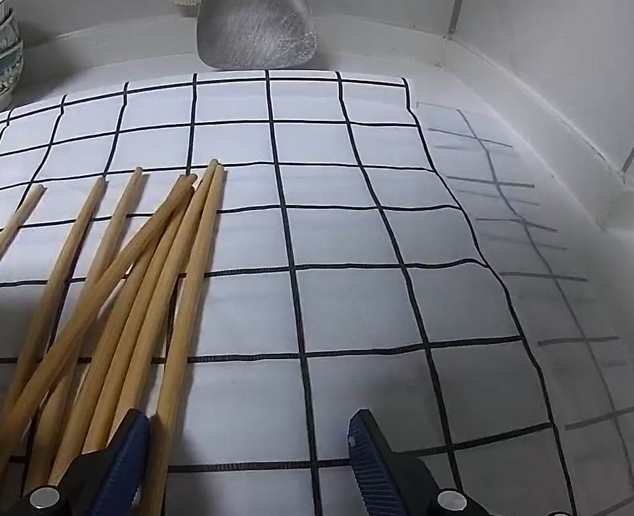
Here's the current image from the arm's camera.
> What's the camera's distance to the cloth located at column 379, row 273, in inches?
around 6.6 in
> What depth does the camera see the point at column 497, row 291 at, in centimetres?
around 17.1 cm
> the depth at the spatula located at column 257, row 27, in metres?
around 0.282 m
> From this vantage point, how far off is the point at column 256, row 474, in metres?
around 0.107 m
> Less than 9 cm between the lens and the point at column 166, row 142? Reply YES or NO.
NO
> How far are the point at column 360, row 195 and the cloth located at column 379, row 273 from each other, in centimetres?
around 5.2 cm
